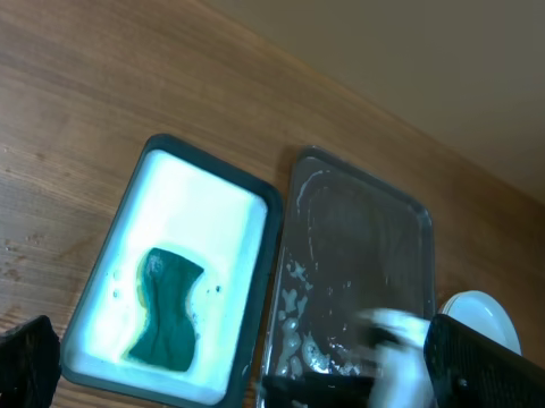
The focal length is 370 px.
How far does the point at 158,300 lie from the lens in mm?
383

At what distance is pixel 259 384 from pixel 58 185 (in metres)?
0.32

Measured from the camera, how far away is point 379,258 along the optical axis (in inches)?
23.04

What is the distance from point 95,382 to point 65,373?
0.096 ft

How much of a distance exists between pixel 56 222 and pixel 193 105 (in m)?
0.23

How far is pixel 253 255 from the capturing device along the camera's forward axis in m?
0.46

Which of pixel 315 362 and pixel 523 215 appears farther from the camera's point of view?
pixel 523 215

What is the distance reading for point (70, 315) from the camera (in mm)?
342

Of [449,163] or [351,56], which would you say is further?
[449,163]

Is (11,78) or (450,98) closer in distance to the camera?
(11,78)

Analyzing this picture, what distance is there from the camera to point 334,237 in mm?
550

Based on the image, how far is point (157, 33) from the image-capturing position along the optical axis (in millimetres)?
503

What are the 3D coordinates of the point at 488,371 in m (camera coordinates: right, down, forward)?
(0.042, 0.033, 0.075)

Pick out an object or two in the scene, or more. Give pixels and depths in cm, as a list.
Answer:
- tray [401, 227]: 63.4 cm
- plate [475, 312]: 64.8 cm
- basin [218, 194]: 46.2 cm

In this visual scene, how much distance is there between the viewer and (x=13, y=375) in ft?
0.24

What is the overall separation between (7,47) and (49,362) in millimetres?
443

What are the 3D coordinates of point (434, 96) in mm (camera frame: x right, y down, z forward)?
(287, -191, 679)

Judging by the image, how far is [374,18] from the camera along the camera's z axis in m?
0.56
